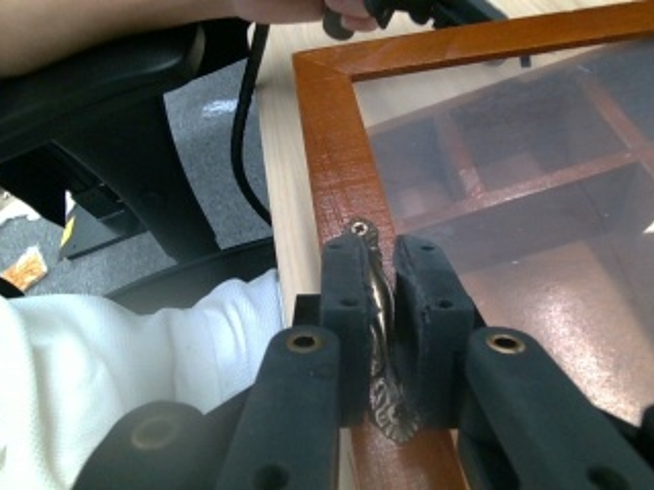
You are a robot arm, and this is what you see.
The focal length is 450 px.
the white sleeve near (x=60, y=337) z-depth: 31 centimeters
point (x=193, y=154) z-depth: 157 centimeters
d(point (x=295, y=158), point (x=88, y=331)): 19 centimeters
